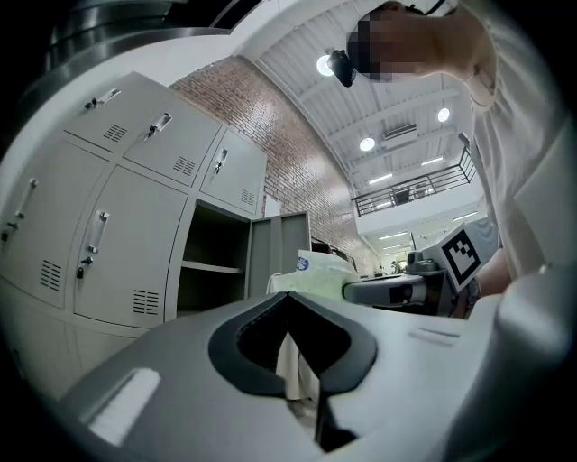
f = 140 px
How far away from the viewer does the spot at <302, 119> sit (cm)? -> ~308 cm
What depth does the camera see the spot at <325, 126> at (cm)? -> ~378 cm
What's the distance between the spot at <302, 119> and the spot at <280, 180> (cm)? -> ~285 cm
